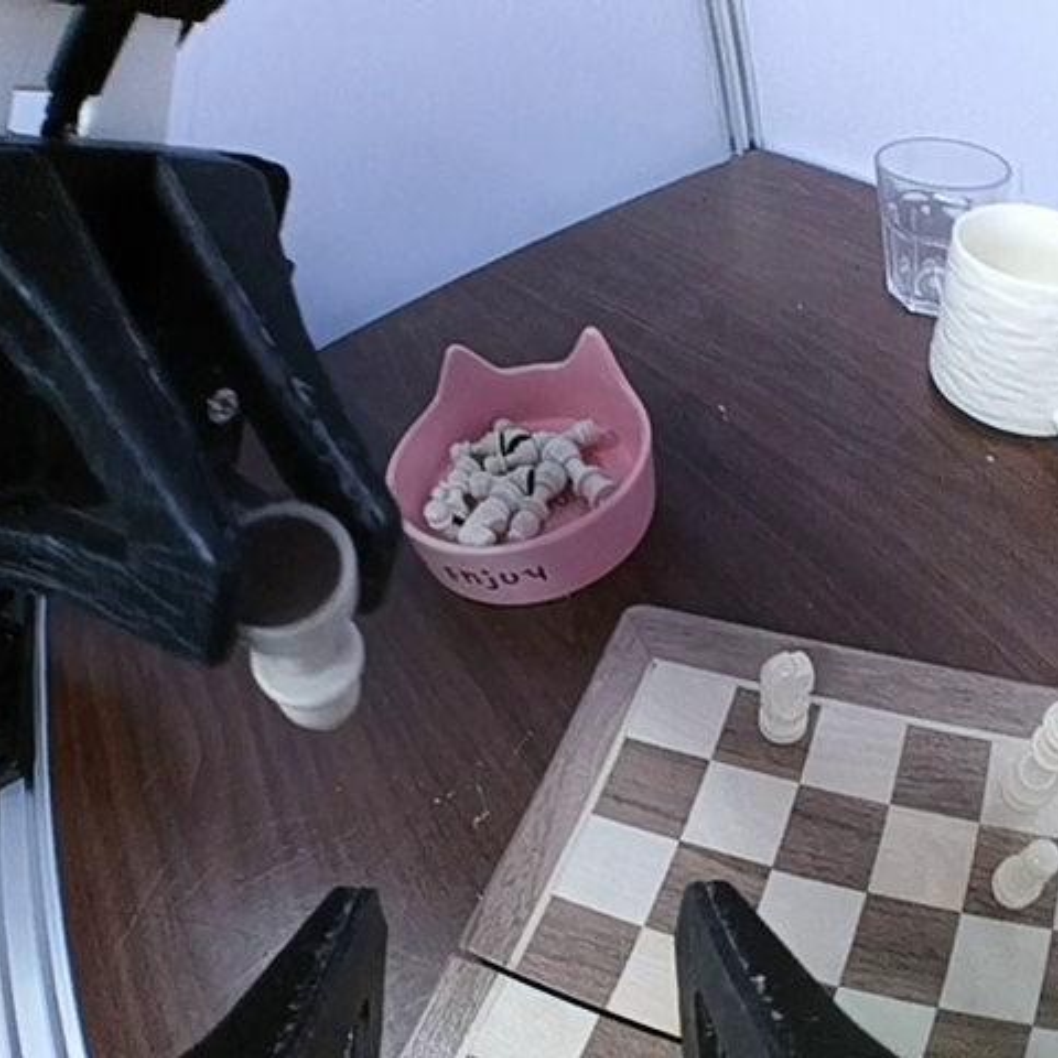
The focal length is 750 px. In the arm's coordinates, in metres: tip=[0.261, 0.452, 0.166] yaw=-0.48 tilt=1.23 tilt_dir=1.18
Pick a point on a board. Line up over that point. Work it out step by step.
Board: at (865, 836)
Going straight down, the gripper lands at: (647, 1028)
Offset right in the picture ≈ 0.073 m
Offset up in the picture ≈ 0.048 m
Picture right, in the arm's axes = (cos(yaw), sin(yaw)) = (cos(-0.48), sin(-0.48)) = (0.887, -0.462)
Picture up, in the arm's axes = (-sin(yaw), cos(yaw)) = (0.462, 0.887)
Move = offset right * picture right + offset up * picture up = 0.073 * (0.887, -0.462) + 0.048 * (0.462, 0.887) = (0.087, 0.009) m
Goal = tip + move = (0.261, 0.452) + (0.087, 0.009) = (0.348, 0.461) m
Distance to move = sqrt(0.087^2 + 0.009^2) = 0.087 m
Lined up already (within 0.02 m)? 0.087 >= 0.02, so no
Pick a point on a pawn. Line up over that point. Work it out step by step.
Pawn: at (1021, 880)
Going straight down, the gripper lands at: (647, 1028)
Offset right in the picture ≈ 0.114 m
Offset up in the picture ≈ 0.018 m
Picture right, in the arm's axes = (cos(yaw), sin(yaw)) = (cos(-0.48), sin(-0.48)) = (0.887, -0.462)
Picture up, in the arm's axes = (-sin(yaw), cos(yaw)) = (0.462, 0.887)
Move = offset right * picture right + offset up * picture up = 0.114 * (0.887, -0.462) + 0.018 * (0.462, 0.887) = (0.109, -0.037) m
Goal = tip + move = (0.261, 0.452) + (0.109, -0.037) = (0.370, 0.415) m
Distance to move = sqrt(0.109^2 + (-0.037)^2) = 0.115 m
Lined up already (within 0.02 m)? 0.115 >= 0.02, so no
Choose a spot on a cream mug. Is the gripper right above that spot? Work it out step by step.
Cream mug: at (1030, 358)
Going straight down, the gripper lands at: (647, 1028)
Offset right in the picture ≈ 0.216 m
Offset up in the picture ≈ 0.229 m
Picture right, in the arm's axes = (cos(yaw), sin(yaw)) = (cos(-0.48), sin(-0.48)) = (0.887, -0.462)
Picture up, in the arm's axes = (-sin(yaw), cos(yaw)) = (0.462, 0.887)
Move = offset right * picture right + offset up * picture up = 0.216 * (0.887, -0.462) + 0.229 * (0.462, 0.887) = (0.297, 0.103) m
Goal = tip + move = (0.261, 0.452) + (0.297, 0.103) = (0.558, 0.555) m
Distance to move = sqrt(0.297^2 + 0.103^2) = 0.314 m
Lined up (within 0.02 m)? 0.314 >= 0.02, so no
